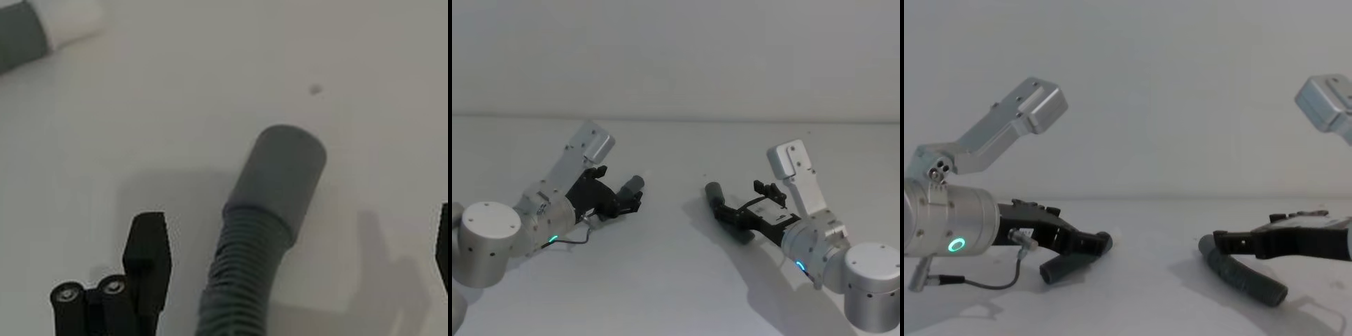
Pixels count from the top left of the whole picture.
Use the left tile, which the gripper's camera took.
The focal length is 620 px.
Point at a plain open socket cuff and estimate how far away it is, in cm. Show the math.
Pixel: (275, 172)
Edges: (245, 165), (312, 196)
Size in the image = sqrt((312 - 245)**2 + (196 - 165)**2) = 74 px
True size ~ 2.6 cm
Depth = focal length * true size / size in the image = 620 * 2.6 / 74 = 21.8 cm
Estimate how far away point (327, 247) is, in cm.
22.2
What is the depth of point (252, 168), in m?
0.217
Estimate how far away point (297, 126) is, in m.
0.251
